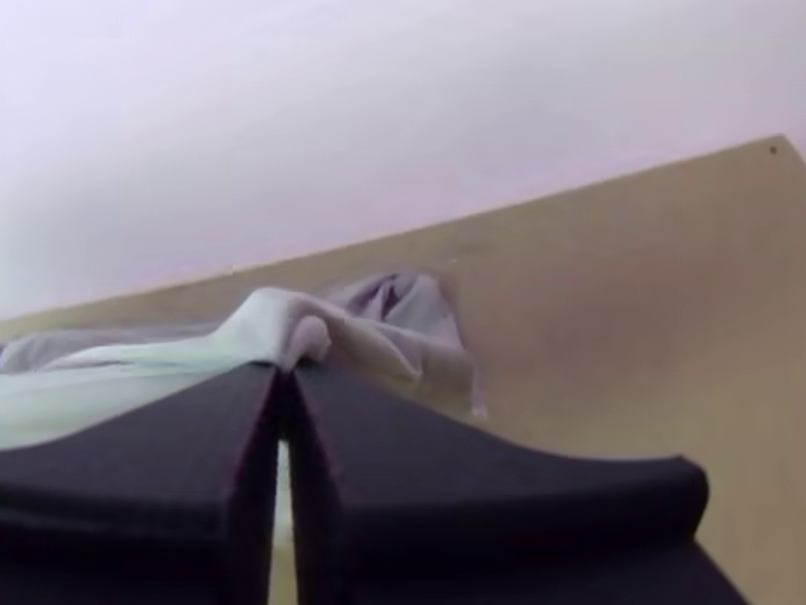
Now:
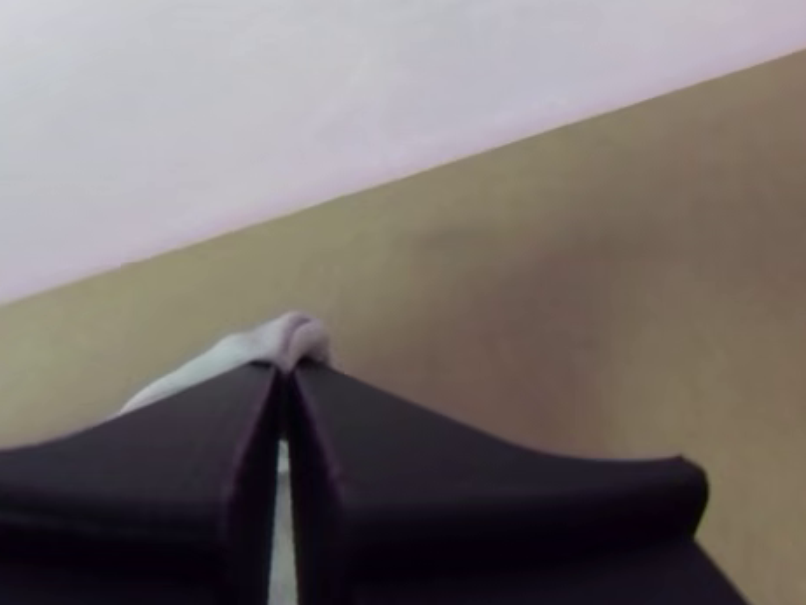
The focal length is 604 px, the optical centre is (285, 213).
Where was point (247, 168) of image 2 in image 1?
[379, 212]
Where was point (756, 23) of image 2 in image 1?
[632, 153]
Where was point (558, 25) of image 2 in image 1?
[526, 156]
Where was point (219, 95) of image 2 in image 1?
[372, 177]
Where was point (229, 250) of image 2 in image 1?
[368, 250]
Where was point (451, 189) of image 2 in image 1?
[473, 227]
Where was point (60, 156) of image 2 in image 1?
[285, 197]
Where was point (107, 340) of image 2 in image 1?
[303, 290]
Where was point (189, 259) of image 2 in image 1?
[346, 254]
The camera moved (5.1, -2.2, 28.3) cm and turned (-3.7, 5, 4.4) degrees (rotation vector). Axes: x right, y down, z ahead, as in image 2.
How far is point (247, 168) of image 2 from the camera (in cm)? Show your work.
In image 1: (379, 212)
Lens distortion: small
Without the rotation = (379, 212) rotated by (3.7, -5, -4.4) degrees = (324, 168)
Disparity in x = 324 − 247 = 77 px
Pixels from centre = 324 − 285 = 39 px
Depth = (focal length × move right − pixels from centre × move ahead) / disparity = (604 × 5.1 − 39 × 28.3) / 77 = (3080.4 − 1103.7) / 77 = 1976.7 / 77 = 25.7 cm
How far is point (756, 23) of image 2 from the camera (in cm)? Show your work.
In image 1: (632, 153)
Lens distortion: too large to triangulate
Estimated depth ≈ 18.5 cm
